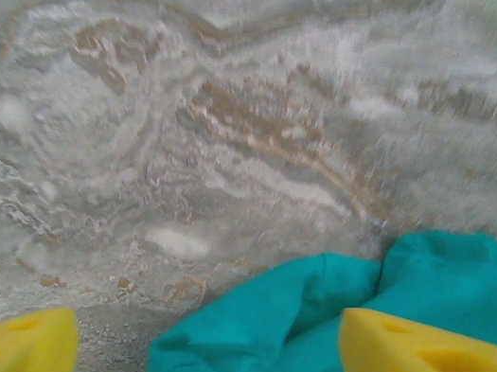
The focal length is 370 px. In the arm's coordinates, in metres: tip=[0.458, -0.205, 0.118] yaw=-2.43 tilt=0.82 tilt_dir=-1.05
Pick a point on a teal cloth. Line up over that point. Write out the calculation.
Teal cloth: pixel (256, 354)
Spot straight below the gripper: (175, 328)
Error right in the picture ≈ 0.034 m
Error up in the picture ≈ -0.011 m
Picture right, in the arm's axes = (cos(yaw), sin(yaw)) = (cos(-2.43), sin(-2.43)) = (-0.757, -0.653)
Picture up, in the arm's axes = (-sin(yaw), cos(yaw)) = (0.653, -0.757)
Move = error right × picture right + error up × picture up = 0.034 × (-0.757, -0.653) + (-0.011) × (0.653, -0.757) = (-0.033, -0.014) m
Target = tip + move = (0.458, -0.205) + (-0.033, -0.014) = (0.425, -0.219) m
Distance to move = √((-0.033)² + (-0.014)²) = 0.036 m
Already lined up (within 0.02 m)? 0.036 ≥ 0.02, so no
